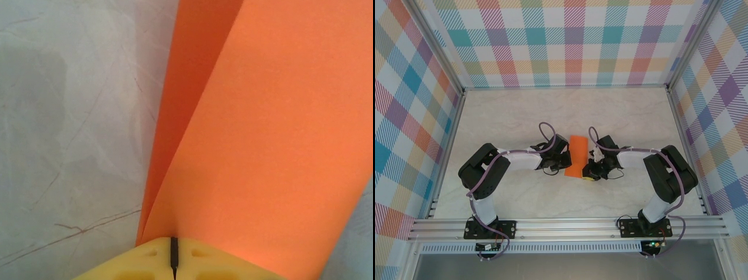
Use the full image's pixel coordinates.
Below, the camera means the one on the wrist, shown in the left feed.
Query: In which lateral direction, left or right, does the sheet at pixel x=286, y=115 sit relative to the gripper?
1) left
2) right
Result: 2
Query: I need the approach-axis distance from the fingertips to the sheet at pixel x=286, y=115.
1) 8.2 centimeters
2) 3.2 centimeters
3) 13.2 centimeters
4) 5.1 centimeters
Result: 2
